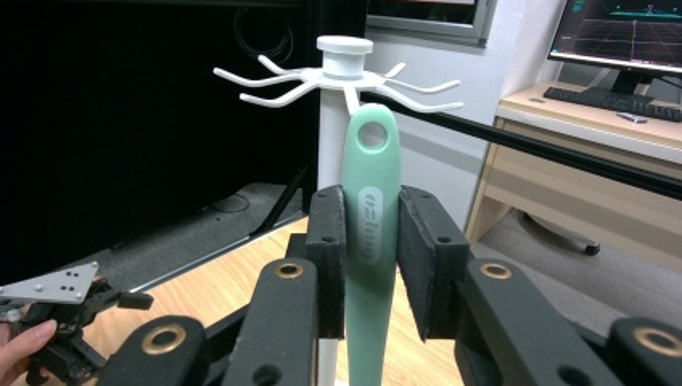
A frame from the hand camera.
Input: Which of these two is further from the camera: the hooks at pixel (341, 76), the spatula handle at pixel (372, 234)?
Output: the hooks
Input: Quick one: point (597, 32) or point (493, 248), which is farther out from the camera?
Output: point (493, 248)
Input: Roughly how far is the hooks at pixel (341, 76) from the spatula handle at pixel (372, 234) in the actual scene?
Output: approx. 8.8 centimeters
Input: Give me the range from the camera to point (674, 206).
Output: approx. 109.7 centimeters
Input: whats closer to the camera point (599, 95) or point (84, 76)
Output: point (84, 76)
